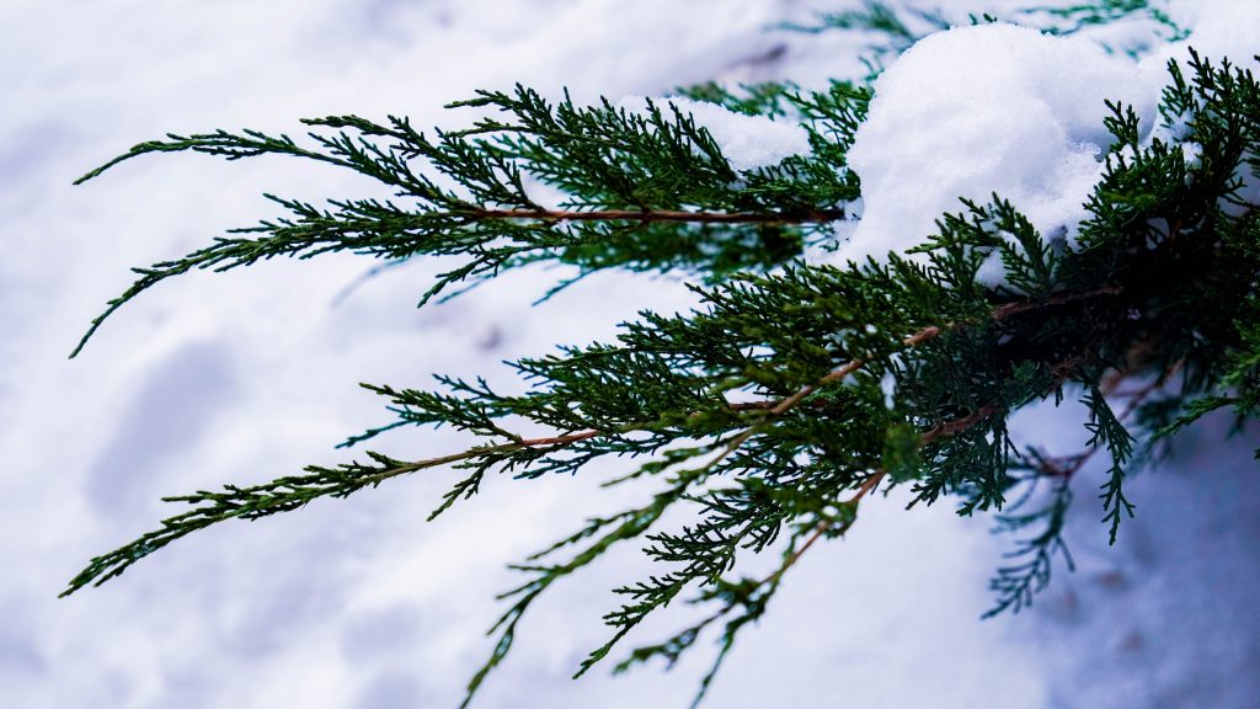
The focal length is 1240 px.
grip width for the clump of white snow located at (987, 133) (cm):
8.7
measured depth of the evergreen branch located at (287, 500) (cm):
32.3
the brown twig located at (665, 214) width estimate (cm):
0.3
